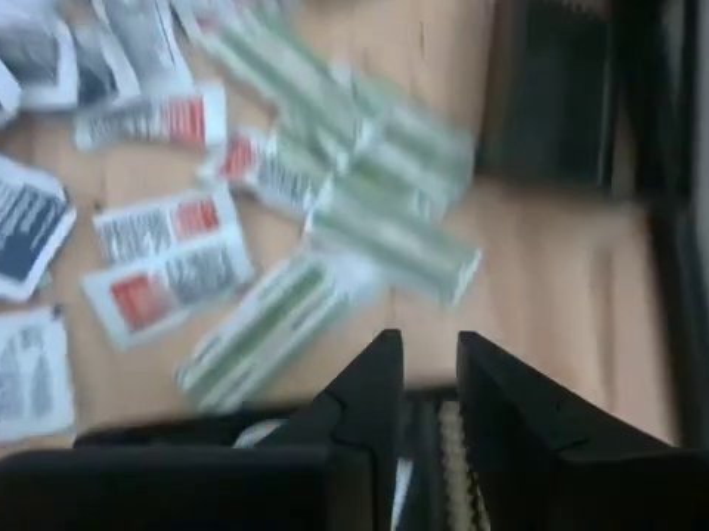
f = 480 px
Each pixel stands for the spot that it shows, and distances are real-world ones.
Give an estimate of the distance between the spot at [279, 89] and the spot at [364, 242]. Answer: About 84 millimeters.
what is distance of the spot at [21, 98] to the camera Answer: About 199 millimeters.
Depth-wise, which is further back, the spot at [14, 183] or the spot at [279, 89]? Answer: The spot at [279, 89].
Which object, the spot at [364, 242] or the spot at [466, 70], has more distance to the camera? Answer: The spot at [466, 70].
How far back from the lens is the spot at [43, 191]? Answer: About 203 millimeters.
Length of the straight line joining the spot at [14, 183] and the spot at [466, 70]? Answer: About 229 millimeters.
